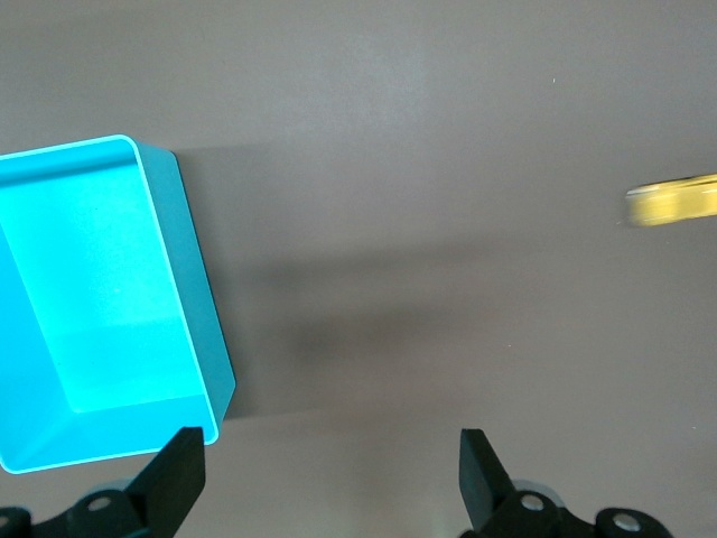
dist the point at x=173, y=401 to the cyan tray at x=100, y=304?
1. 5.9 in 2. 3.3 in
1. 5.9 in
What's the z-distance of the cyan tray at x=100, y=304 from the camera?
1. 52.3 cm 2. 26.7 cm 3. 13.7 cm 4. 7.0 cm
1. 52.3 cm
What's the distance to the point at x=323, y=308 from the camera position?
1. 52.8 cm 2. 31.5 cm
1. 52.8 cm
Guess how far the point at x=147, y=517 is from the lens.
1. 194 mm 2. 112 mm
2. 112 mm
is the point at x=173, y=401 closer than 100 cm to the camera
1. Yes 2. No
1. Yes
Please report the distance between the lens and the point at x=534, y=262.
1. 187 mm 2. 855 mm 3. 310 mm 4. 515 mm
4. 515 mm
